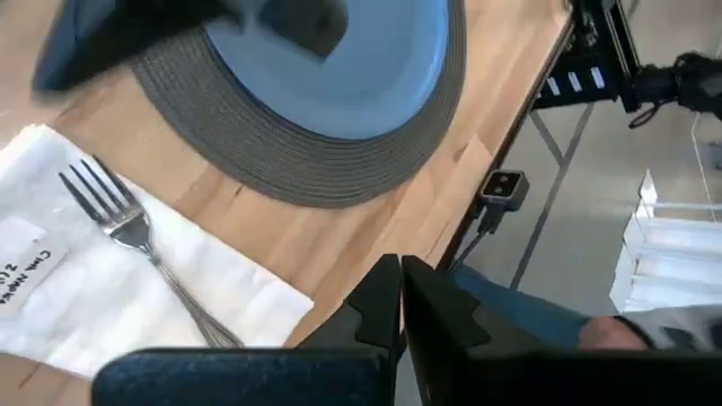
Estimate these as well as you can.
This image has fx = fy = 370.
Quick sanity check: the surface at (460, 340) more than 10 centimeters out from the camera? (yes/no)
no
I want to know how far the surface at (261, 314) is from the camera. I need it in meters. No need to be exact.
~0.31 meters
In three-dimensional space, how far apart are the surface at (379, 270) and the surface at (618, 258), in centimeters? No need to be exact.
~311 centimeters
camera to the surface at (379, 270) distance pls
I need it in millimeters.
~90 millimeters
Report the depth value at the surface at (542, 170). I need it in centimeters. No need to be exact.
~193 centimeters
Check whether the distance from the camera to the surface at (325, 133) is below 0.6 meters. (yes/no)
yes
